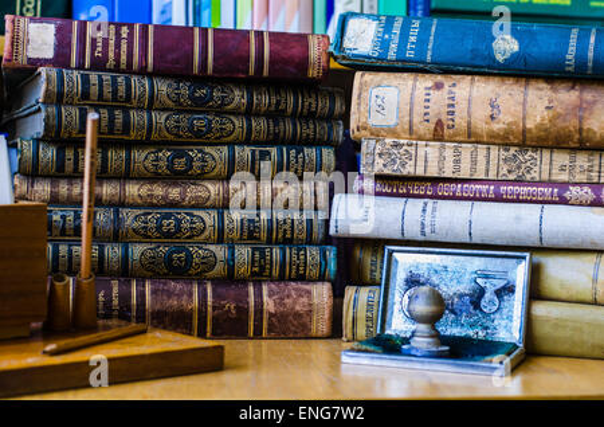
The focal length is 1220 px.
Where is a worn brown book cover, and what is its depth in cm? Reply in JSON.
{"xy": [220, 308], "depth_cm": 96.3}
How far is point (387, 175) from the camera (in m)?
0.978
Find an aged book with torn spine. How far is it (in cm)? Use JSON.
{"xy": [177, 94], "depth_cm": 97.1}
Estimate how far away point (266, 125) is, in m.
0.997
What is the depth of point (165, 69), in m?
0.964
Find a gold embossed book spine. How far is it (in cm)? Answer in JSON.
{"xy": [176, 125], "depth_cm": 97.2}
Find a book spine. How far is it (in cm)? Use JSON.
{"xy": [172, 161], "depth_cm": 97.7}
